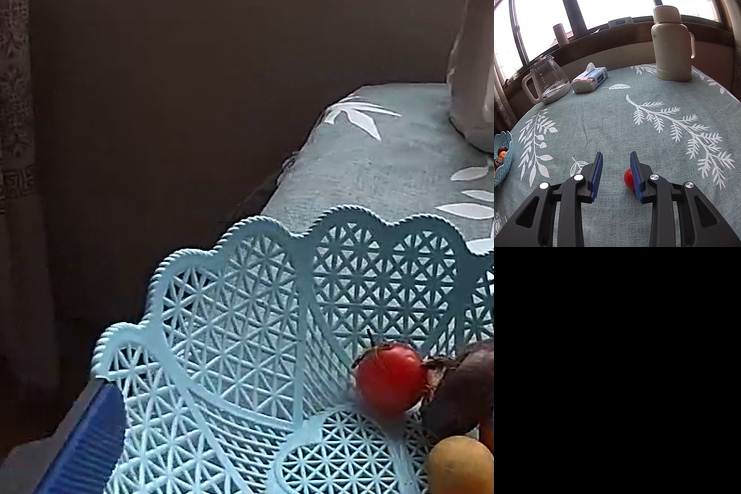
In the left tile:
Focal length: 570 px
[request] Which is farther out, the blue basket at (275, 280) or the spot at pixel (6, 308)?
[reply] The spot at pixel (6, 308) lies farther out.
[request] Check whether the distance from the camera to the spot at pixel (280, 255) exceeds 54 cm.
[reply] No
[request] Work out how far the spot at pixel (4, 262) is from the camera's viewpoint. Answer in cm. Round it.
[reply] Approximately 92 cm.
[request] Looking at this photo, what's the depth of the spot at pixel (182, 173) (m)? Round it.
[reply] I'd say 0.89 m.
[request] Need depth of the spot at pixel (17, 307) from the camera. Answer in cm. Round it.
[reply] Its depth is about 98 cm.
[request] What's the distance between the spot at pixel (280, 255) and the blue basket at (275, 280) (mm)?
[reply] That's roughly 10 mm.
